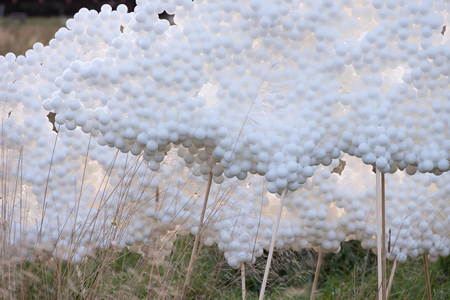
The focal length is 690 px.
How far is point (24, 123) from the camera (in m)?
2.66
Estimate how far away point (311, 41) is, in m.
2.46
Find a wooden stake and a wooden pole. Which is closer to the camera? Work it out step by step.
Wooden stake: at (272, 245), depth ≈ 237.5 cm
Wooden pole: at (316, 276), depth ≈ 280.1 cm
Compare the depths: 237.5 < 280.1
Answer: wooden stake
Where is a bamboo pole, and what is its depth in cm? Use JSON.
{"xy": [379, 237], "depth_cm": 242.2}
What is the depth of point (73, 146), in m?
2.66
